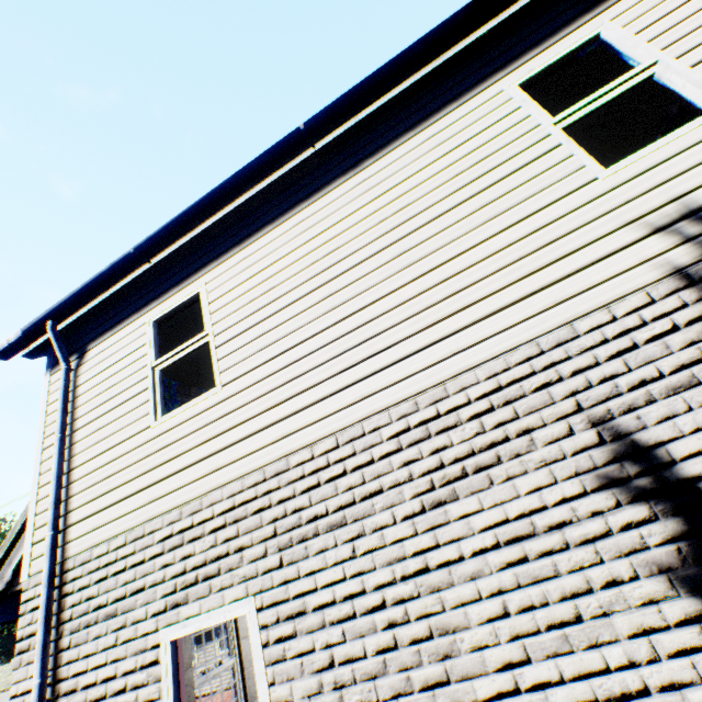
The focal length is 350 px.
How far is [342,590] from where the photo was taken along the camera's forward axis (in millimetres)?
2613

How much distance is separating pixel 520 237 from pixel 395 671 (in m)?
3.35

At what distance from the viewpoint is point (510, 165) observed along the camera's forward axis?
10.7 feet

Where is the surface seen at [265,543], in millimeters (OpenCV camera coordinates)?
(-723, 1638, 2986)

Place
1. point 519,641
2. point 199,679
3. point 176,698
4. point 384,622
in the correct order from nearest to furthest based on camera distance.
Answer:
point 519,641 → point 384,622 → point 176,698 → point 199,679

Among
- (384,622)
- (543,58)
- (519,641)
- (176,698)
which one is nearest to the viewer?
(519,641)

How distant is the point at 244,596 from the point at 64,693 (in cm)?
220

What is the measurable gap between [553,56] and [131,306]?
19.2 feet

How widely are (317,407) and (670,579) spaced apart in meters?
2.56

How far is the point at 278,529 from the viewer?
2.98m

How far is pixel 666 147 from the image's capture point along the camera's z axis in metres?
2.74

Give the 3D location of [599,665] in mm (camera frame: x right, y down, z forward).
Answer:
(1378, 1743, 1947)

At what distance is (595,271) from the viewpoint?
2.65 metres

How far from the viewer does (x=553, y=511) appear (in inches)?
89.0

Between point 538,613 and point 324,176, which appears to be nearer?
point 538,613

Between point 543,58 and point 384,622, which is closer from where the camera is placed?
point 384,622

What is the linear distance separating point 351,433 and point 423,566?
3.59ft

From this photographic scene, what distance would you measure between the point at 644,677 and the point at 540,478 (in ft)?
3.43

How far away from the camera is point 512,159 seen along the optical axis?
3.27m

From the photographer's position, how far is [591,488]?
7.29ft

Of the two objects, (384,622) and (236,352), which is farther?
(236,352)

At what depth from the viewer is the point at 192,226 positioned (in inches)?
179

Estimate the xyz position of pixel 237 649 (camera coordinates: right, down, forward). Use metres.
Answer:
(-1.90, 4.99, 5.86)
